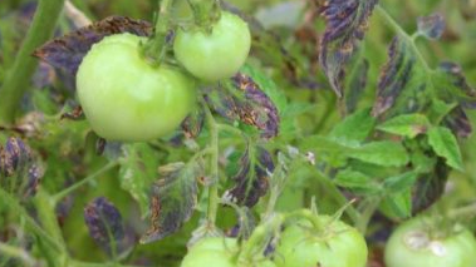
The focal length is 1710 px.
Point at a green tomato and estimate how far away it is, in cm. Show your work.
Pixel: (131, 92)
Endpoints: (81, 64), (183, 118)
Size in the image = sqrt((183 - 81)^2 + (118 - 64)^2) = 115 px
Real size: about 5.7 cm
Distance = focal length * real size / size in the image = 1710 * 5.7 / 115 = 84.8 cm
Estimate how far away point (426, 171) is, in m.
1.048
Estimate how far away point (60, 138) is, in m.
1.115
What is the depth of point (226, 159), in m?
1.036
